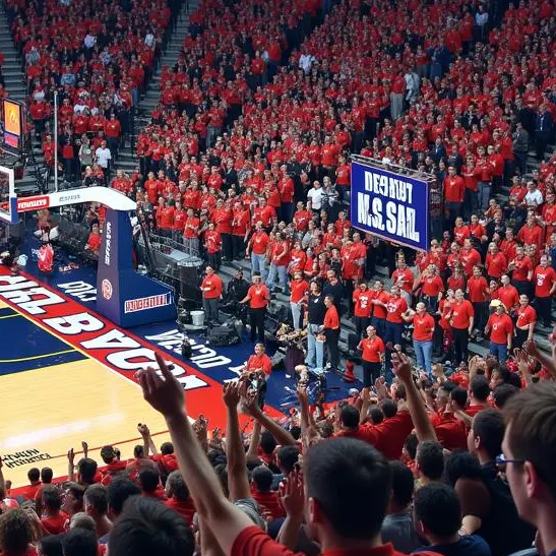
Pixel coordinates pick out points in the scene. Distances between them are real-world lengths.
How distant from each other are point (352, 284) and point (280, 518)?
1695 cm

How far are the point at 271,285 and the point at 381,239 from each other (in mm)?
2581

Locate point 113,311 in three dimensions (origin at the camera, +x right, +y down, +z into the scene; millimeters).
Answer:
(-3481, 712, 28142)

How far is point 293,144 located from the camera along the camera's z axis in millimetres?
31218

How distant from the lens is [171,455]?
45.9 ft

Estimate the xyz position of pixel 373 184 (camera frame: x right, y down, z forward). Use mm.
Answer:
(1647, -1618, 23195)

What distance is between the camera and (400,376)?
643 centimetres

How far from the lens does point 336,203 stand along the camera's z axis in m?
29.0

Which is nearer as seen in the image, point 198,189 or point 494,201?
point 494,201

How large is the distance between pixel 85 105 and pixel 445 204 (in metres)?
13.4

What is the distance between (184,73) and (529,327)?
60.2ft

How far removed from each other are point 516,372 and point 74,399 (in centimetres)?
1162

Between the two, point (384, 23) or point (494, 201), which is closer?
point (494, 201)

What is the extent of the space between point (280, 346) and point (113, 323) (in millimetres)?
4059

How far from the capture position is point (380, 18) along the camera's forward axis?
3722 centimetres

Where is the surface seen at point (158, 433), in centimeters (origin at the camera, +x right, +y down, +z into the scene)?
(-202, 261, 2248)

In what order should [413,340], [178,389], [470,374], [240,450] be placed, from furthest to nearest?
[413,340] > [470,374] > [240,450] > [178,389]

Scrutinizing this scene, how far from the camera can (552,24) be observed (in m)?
32.6

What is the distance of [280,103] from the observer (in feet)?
114

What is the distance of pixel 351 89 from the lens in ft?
110

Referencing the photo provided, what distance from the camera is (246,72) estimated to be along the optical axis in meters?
37.6

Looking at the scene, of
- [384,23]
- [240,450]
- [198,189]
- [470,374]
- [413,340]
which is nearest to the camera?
[240,450]

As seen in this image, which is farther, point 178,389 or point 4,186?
point 4,186
